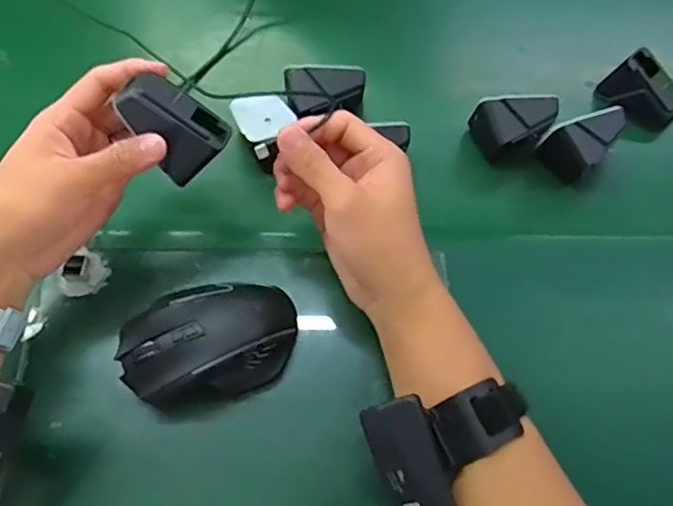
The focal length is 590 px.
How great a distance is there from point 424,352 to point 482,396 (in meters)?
0.041

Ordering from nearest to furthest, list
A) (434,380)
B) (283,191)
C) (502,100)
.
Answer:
(434,380) → (283,191) → (502,100)

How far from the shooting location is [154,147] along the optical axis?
1.160 ft

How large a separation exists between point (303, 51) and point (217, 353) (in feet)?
1.062

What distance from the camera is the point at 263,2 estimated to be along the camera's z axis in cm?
56.5

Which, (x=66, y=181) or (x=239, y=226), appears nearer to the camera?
(x=66, y=181)

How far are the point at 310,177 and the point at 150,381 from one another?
0.163 meters

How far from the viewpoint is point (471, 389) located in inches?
13.27

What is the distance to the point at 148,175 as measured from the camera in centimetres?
47.9

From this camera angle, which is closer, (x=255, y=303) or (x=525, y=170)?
(x=255, y=303)

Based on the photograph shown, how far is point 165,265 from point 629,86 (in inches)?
16.71

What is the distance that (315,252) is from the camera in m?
0.444

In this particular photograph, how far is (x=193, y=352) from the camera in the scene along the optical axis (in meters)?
0.374

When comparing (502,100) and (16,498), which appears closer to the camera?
(16,498)

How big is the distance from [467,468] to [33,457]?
0.273m

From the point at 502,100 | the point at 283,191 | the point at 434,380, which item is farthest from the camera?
the point at 502,100

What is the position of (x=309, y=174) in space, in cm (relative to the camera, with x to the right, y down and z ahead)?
(-1.6, -4.7, 35.7)

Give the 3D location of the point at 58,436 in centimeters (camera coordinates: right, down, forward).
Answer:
(-18.3, 12.0, 39.0)

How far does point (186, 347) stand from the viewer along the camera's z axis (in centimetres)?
37.4

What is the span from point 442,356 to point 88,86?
273 mm

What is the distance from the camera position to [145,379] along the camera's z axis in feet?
1.226

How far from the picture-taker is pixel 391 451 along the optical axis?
1.032 feet

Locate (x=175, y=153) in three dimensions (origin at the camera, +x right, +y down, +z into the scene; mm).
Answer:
(-100, -61, 366)
